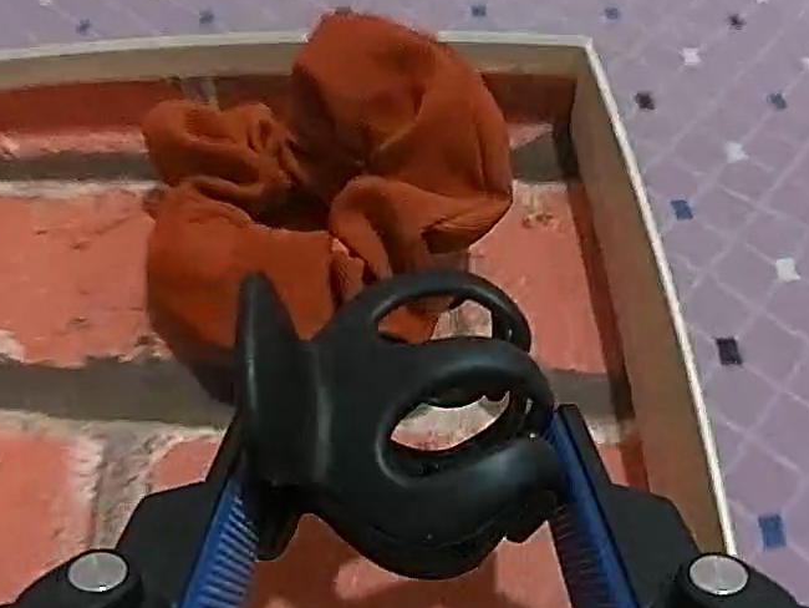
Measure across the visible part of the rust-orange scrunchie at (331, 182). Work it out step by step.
Actual span ≈ 9.3 cm
Opposite edges: (145, 273), (486, 87)
Span in the image = √((486 - 145)² + (273 - 87)²) = 388 px
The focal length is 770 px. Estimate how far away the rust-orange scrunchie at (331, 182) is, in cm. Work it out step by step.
Depth = focal length · actual span / span in the image = 770 · 9.3 / 388 = 18.5 cm
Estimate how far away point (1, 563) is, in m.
0.149
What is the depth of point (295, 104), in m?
0.193
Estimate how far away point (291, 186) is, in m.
0.200
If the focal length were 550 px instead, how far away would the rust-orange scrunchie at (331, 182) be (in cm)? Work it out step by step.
Depth = focal length · actual span / span in the image = 550 · 9.3 / 388 = 13.2 cm
